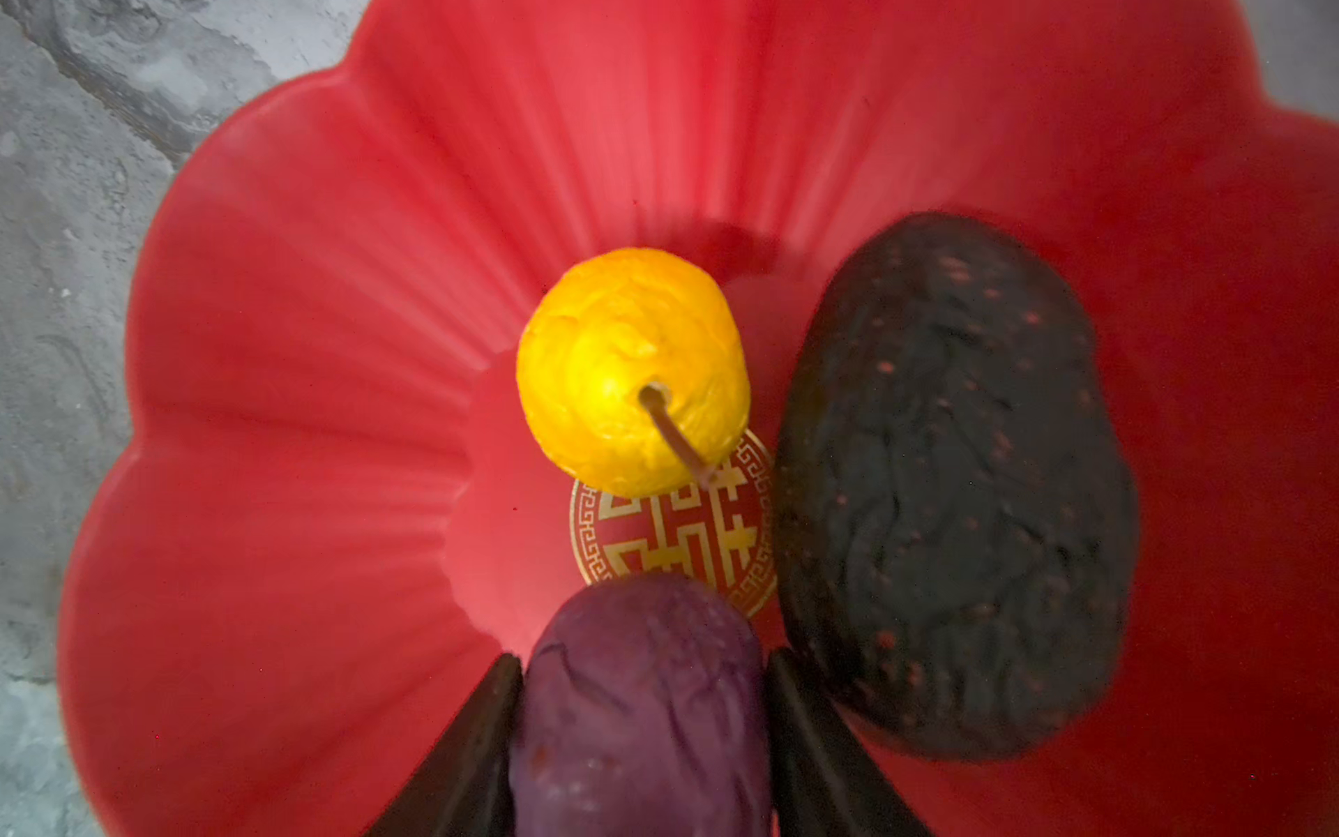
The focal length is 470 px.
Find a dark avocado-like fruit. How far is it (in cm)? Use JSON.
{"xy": [955, 518], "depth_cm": 6.8}
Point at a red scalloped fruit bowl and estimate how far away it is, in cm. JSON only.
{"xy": [323, 547], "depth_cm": 12.5}
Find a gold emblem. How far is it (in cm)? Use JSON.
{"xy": [671, 533], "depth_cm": 12.7}
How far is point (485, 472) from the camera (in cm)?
13.8
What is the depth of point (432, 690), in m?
0.126
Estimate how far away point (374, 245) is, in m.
0.119
